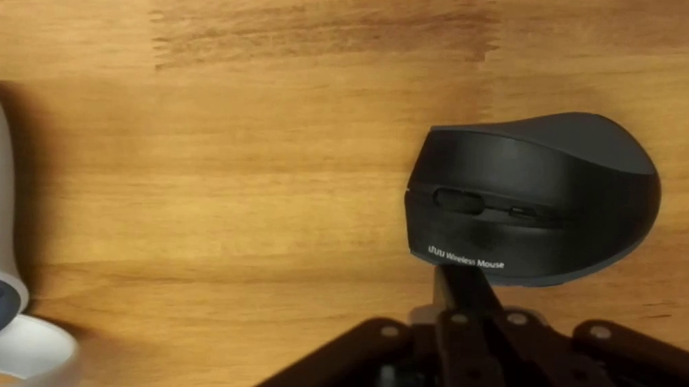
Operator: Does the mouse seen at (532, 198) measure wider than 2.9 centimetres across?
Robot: yes
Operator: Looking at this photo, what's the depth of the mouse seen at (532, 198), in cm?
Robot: 17.9 centimetres
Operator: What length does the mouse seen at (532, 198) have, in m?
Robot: 0.097 metres
